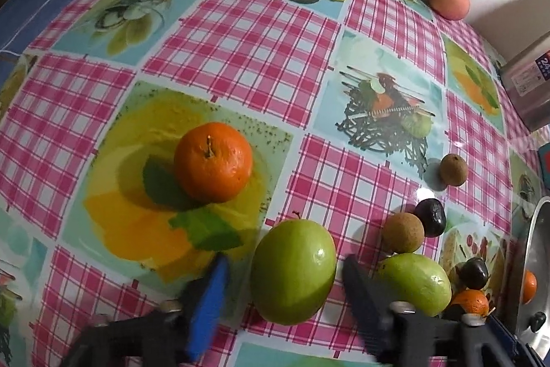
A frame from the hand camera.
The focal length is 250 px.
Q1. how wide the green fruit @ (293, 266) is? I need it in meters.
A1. 0.036 meters.

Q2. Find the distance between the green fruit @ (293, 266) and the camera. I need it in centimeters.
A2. 9.8 centimeters.

